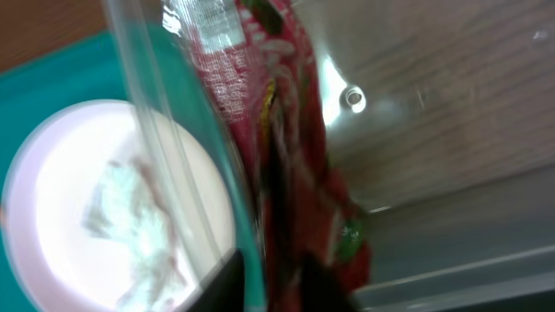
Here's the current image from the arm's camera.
Measure how far the spot at pixel x=109, y=84 and the spot at pixel x=508, y=86 are from each other.
a) 28.0 cm b) 15.0 cm c) 52.2 cm
=> a
Check: the spot at pixel x=149, y=236 nearer than 49 cm to camera?
a) No b) Yes
=> b
What depth would a depth sensor at the camera report for the spot at pixel x=140, y=107?
a) 13.6 cm b) 21.5 cm c) 33.8 cm
=> b
How far away from the viewer does the spot at pixel x=109, y=84 sit?
a) 23.3 cm b) 12.3 cm
=> a
Next: the spot at pixel x=378, y=217 or the spot at pixel x=40, y=109, which is closer to the camera?
a) the spot at pixel x=40, y=109 b) the spot at pixel x=378, y=217
=> b
